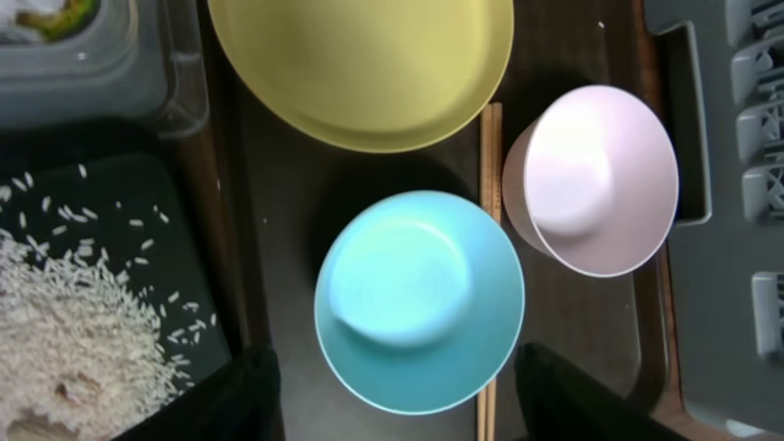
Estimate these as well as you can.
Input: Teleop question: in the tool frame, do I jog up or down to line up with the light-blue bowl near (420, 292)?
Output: down
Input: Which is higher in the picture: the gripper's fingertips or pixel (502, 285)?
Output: pixel (502, 285)
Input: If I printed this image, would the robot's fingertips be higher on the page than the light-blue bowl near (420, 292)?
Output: no
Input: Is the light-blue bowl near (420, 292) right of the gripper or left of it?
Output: right
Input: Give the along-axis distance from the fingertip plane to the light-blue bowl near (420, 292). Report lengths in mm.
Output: about 141 millimeters
